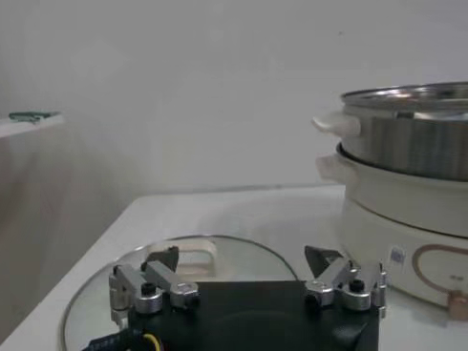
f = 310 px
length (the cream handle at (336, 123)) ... 2.1 inches
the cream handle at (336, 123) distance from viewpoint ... 14.6 inches
